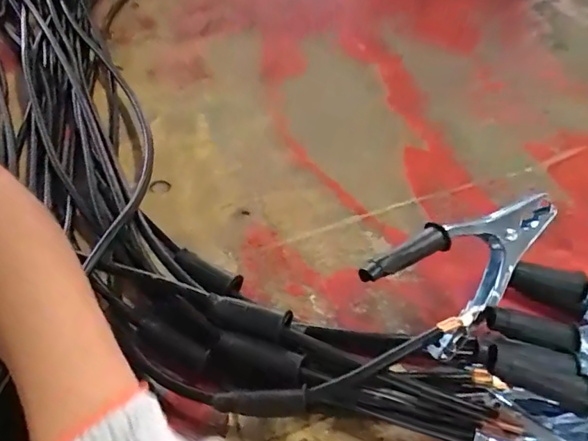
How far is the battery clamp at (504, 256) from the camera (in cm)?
35.3
